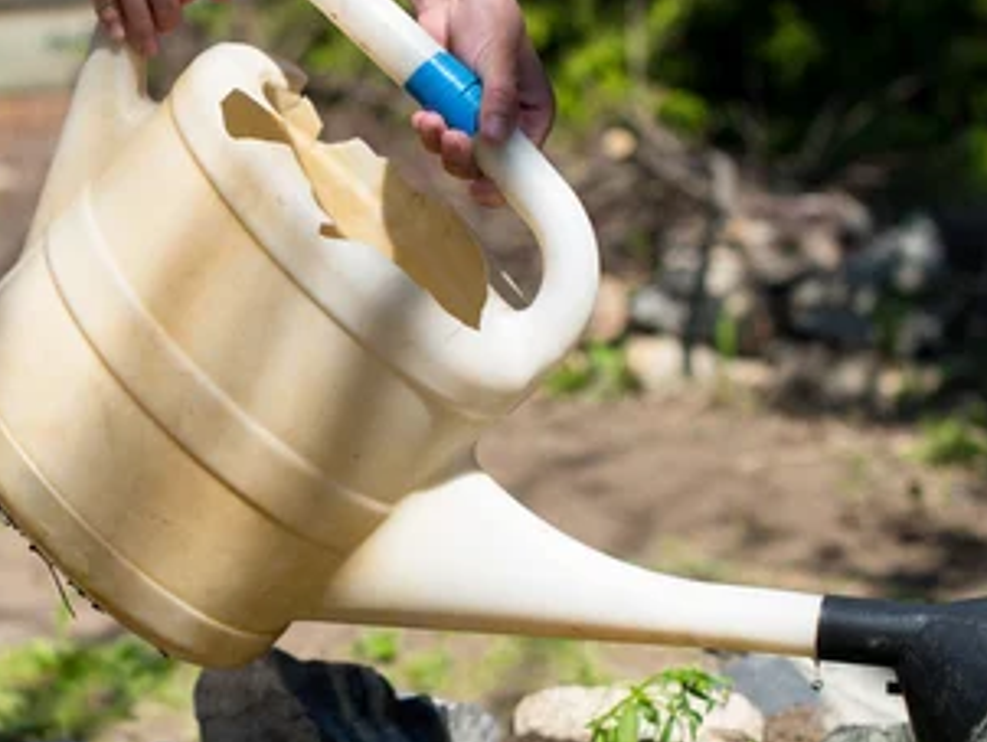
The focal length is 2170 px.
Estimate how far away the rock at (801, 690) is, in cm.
254.7
